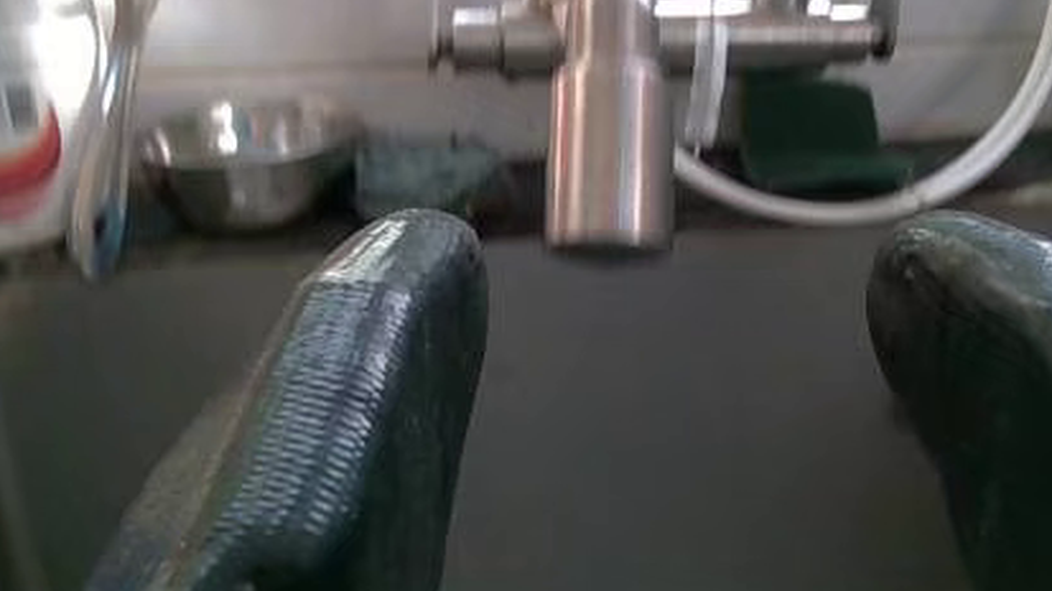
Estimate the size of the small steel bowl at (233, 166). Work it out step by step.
Physical size ≈ 7.4 cm
Endpoints: (149, 169), (350, 163)
Apparent size = sqrt((350 - 149)^2 + (169 - 163)^2) = 201 px
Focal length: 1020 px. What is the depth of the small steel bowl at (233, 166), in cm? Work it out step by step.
Depth = focal length * physical size / apparent size = 1020 * 7.4 / 201 = 37.6 cm
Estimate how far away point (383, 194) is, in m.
0.390
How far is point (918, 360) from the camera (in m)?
0.094
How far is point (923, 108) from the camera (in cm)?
47.9
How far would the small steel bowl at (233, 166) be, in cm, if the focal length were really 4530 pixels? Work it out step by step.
Depth = focal length * physical size / apparent size = 4530 * 7.4 / 201 = 166.8 cm
